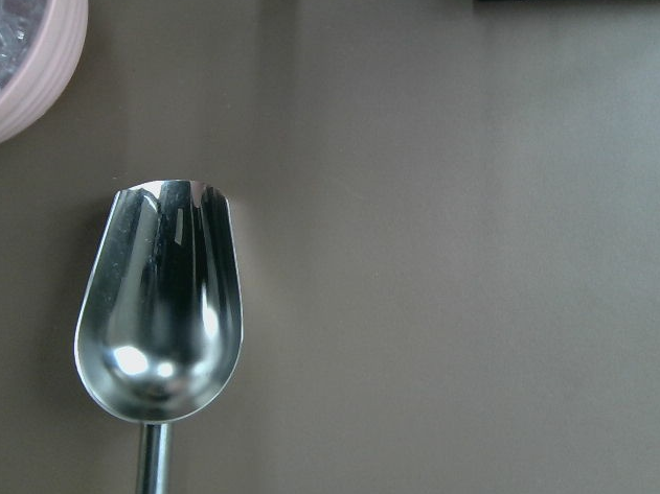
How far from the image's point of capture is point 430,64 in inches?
12.41

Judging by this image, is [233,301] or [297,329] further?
[297,329]

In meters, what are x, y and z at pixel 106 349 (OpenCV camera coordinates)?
(-0.132, 0.060, 0.285)

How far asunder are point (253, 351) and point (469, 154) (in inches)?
7.57

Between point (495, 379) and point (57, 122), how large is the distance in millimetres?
334

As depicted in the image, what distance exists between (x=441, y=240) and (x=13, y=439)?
1.026 feet

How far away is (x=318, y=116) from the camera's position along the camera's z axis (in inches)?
12.44

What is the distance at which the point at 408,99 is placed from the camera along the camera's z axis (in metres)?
0.316

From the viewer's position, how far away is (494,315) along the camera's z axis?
32.0 cm

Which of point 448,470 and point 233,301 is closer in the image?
point 233,301

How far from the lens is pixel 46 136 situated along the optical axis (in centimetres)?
31.6

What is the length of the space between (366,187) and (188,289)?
0.130 m

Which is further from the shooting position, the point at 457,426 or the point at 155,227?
the point at 457,426

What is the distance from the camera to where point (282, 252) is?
0.319 m

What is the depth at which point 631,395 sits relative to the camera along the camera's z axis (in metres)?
0.321

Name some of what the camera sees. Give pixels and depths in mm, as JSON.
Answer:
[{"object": "metal scoop", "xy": [161, 308], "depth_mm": 290}]

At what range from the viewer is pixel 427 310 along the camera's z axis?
319mm

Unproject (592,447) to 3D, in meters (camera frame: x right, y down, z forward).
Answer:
(0.175, 0.134, 0.322)
